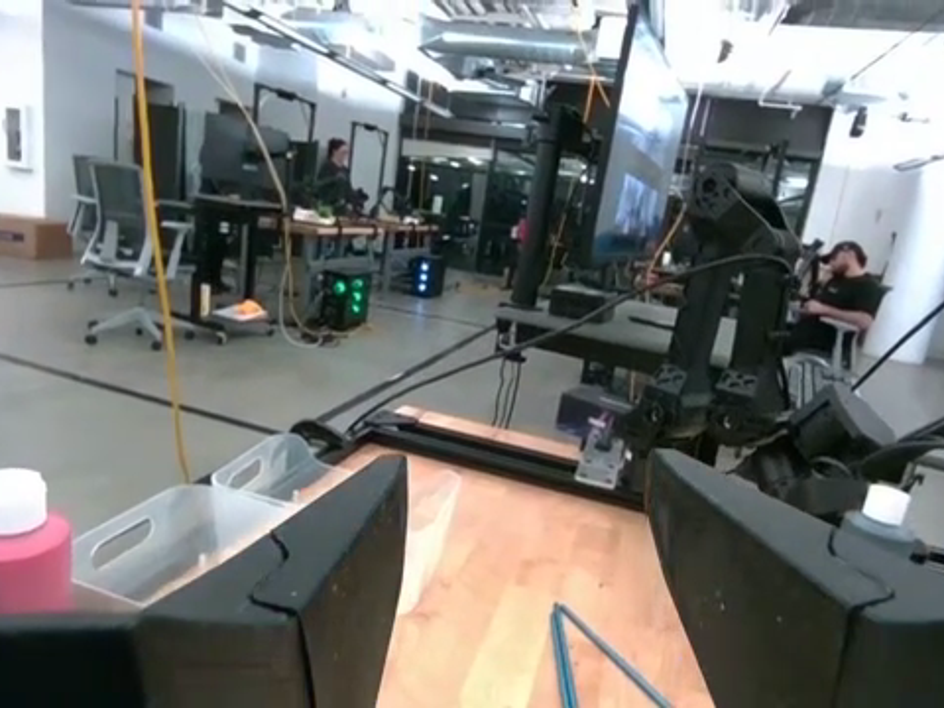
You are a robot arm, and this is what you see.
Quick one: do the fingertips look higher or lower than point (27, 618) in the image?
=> Higher.
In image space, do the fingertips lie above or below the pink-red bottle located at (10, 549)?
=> Above.
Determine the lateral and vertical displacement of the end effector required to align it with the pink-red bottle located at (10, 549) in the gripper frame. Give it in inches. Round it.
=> 9 in to the left; 5 in down.
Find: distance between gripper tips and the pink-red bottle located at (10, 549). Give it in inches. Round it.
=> 12 in.
